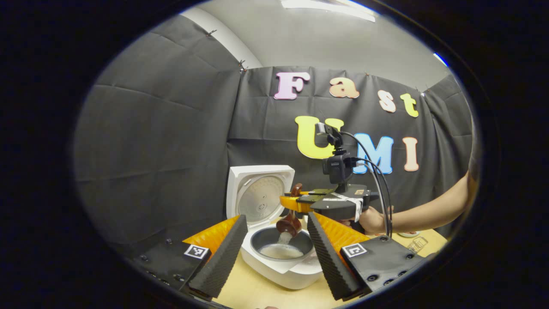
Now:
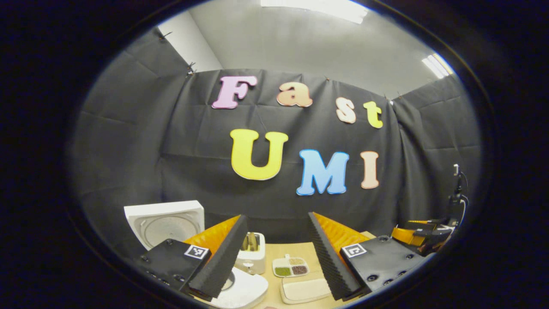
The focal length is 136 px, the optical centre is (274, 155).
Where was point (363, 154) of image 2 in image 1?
[404, 140]
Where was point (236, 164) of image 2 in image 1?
[302, 145]
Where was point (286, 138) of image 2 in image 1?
[342, 123]
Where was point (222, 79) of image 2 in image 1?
[278, 74]
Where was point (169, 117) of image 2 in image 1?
[232, 107]
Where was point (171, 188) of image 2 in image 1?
hidden
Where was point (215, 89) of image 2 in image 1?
[273, 83]
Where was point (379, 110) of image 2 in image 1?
[414, 101]
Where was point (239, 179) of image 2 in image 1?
[303, 159]
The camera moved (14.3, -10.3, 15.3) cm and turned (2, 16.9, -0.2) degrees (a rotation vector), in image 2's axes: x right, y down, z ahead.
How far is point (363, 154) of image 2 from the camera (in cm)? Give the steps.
In image 1: (404, 140)
Lens distortion: too large to triangulate
Estimated depth: about 83.9 cm
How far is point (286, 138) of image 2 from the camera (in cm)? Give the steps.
In image 1: (342, 123)
Lens distortion: too large to triangulate
Estimated depth: about 84.0 cm
